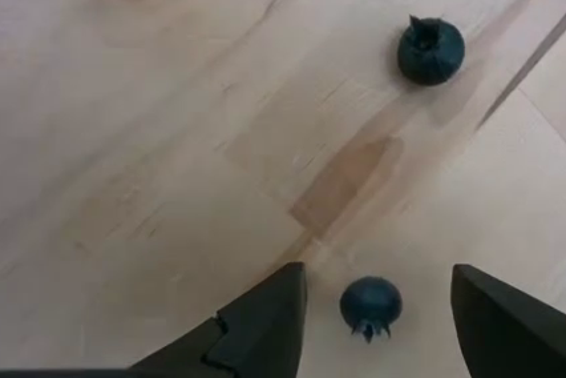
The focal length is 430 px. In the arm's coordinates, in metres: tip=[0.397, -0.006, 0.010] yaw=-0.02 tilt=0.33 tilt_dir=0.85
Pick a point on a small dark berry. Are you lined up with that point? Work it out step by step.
Small dark berry: pixel (372, 304)
Spot straight below the gripper: (379, 281)
Error right in the picture ~ -0.003 m
Error up in the picture ~ -0.005 m
Picture right, in the arm's axes = (cos(yaw), sin(yaw)) = (cos(-0.02), sin(-0.02)) = (1.000, -0.020)
Picture up, in the arm's axes = (-sin(yaw), cos(yaw)) = (0.020, 1.000)
Move = error right * picture right + error up * picture up = -0.003 * (1.000, -0.020) + (-0.005) * (0.020, 1.000) = (-0.003, -0.005) m
New position = tip + move = (0.397, -0.006) + (-0.003, -0.005) = (0.394, -0.011) m
Distance to move = sqrt((-0.003)**2 + (-0.005)**2) = 0.006 m
Lined up (within 0.02 m)? 0.006 < 0.02, so yes
